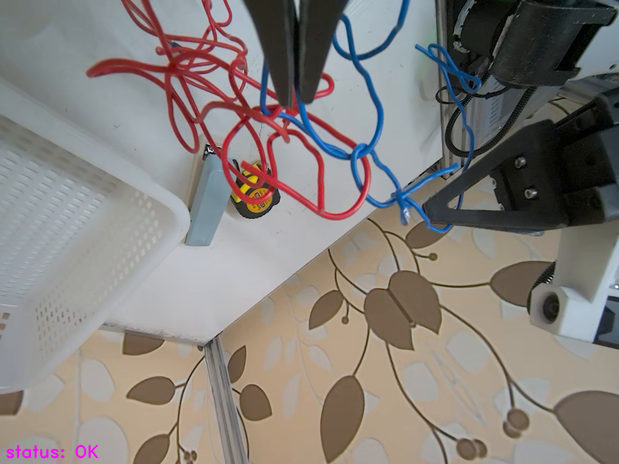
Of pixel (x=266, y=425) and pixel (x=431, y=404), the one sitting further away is pixel (x=266, y=425).
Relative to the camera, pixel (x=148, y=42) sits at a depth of 0.247 m.
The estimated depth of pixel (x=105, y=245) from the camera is 0.314 m.
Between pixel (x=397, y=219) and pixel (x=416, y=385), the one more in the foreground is pixel (x=416, y=385).
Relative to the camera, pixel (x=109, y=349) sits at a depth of 0.473 m.
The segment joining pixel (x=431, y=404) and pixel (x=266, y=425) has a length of 0.353 m.
